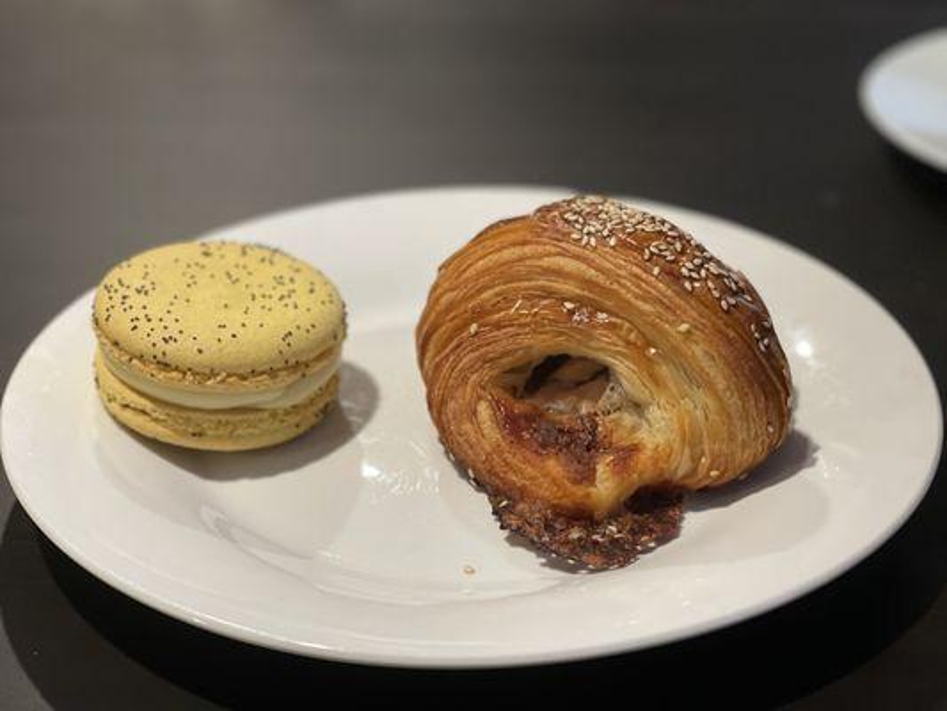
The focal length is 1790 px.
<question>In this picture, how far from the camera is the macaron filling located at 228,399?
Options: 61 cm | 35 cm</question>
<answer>35 cm</answer>
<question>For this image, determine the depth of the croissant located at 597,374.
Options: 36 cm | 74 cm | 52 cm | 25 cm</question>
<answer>36 cm</answer>
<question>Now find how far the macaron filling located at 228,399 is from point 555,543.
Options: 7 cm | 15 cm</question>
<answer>7 cm</answer>
